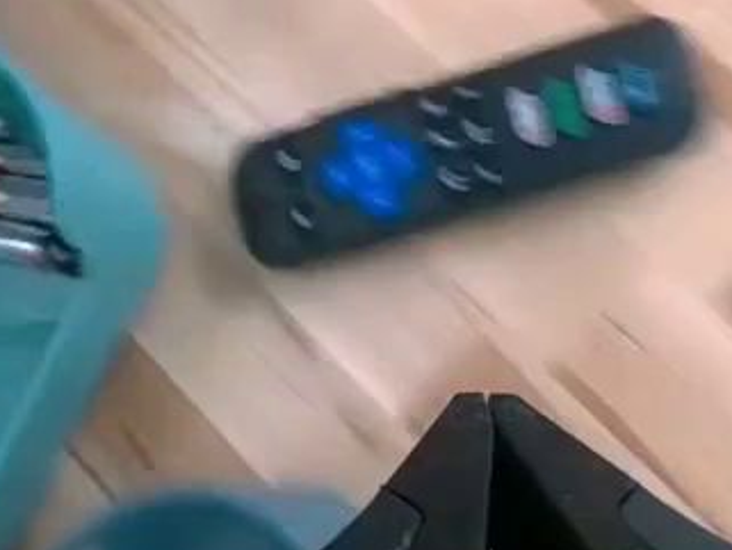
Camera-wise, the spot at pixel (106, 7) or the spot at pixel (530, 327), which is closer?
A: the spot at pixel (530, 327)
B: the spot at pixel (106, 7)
A
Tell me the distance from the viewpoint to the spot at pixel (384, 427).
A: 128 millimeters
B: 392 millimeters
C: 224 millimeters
C
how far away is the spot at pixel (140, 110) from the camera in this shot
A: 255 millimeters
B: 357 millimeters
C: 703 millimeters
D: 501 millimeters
A
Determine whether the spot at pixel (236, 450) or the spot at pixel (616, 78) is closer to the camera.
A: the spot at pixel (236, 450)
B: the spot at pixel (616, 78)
B
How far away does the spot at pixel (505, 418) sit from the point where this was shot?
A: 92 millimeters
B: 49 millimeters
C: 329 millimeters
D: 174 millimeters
A
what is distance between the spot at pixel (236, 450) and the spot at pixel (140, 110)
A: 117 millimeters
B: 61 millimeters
A
